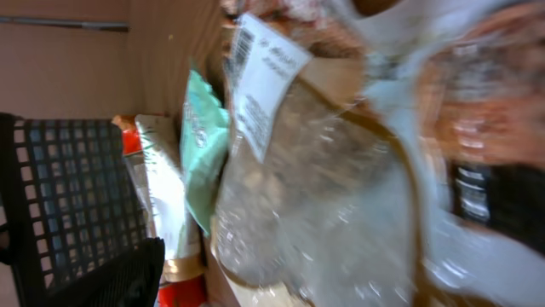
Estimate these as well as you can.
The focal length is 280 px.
Query: The teal pack at (205, 122): left or right of the hand?
Result: left
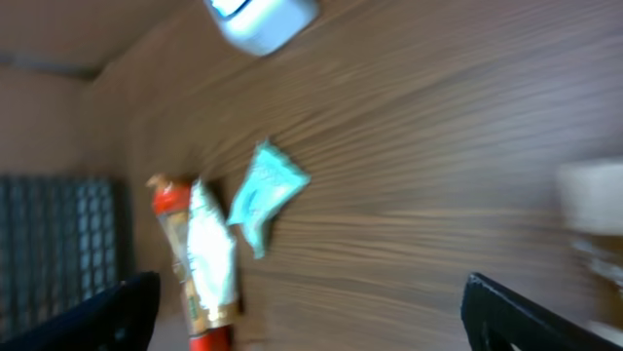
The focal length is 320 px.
Query: The teal packet at (275, 180): left or right of the hand?
Result: left
